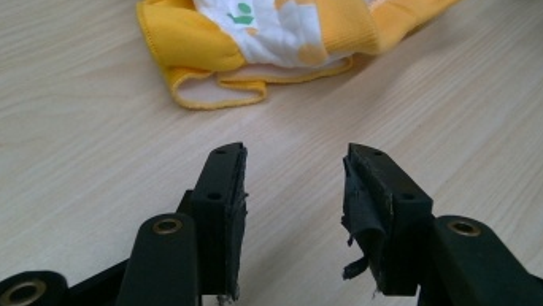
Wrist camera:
Pick the farther one: the spot at x=119, y=30 or the spot at x=32, y=267. spot at x=119, y=30
At what distance from the camera does the garment @ x=280, y=13 appear? (in m) Number only. 0.167
What distance is there between the garment @ x=280, y=13 and the spot at x=329, y=113? (in m) Number only. 0.055
Is the spot at x=51, y=107 at less than 0.1 metres from the camera? Return a boolean. false
how far apart the spot at x=377, y=37 and the spot at x=32, y=267
(in m) Number only. 0.179
Checking: how far is the spot at x=329, y=113 from my camera right now? (in m) Number only. 0.178
